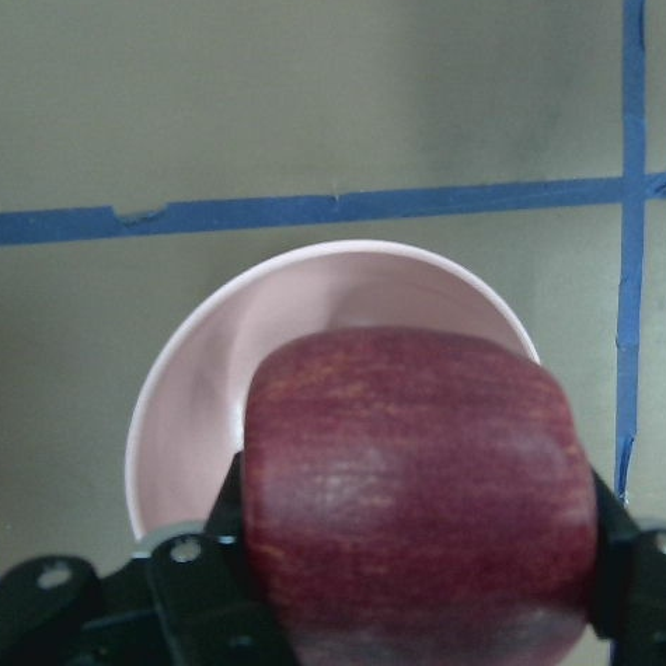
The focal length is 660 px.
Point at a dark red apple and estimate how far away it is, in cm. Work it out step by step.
Position in the image: (419, 491)
Edges: (244, 497), (593, 497)
Span in pixels = 593 - 244 = 349 px
Actual span ~ 6.4 cm
Depth = focal length * actual span / span in pixels = 660 * 6.4 / 349 = 12.1 cm
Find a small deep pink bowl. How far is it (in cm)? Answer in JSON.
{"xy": [338, 283], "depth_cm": 22.0}
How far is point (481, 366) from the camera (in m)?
0.128
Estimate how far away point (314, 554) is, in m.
0.109
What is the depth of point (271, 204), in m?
0.217
